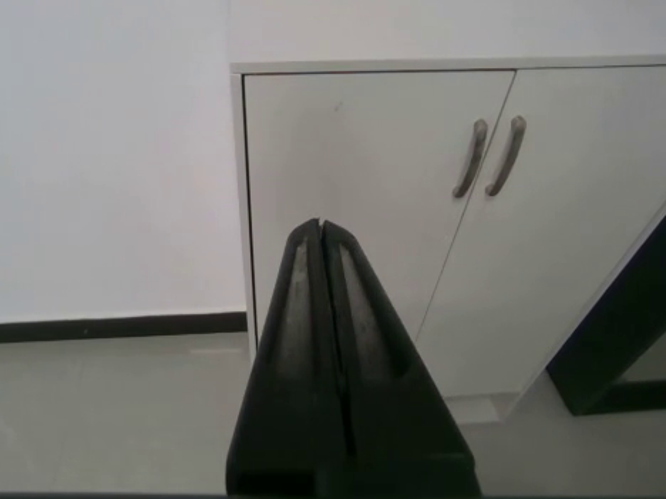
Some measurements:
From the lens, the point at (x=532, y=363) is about 0.79 m away.
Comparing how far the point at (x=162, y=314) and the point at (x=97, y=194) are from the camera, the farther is the point at (x=162, y=314).
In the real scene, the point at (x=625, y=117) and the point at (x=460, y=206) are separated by 0.17 m, point to point.
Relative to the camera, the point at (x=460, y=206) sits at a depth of 0.51 m.
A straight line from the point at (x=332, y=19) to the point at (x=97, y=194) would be 0.50 m long.
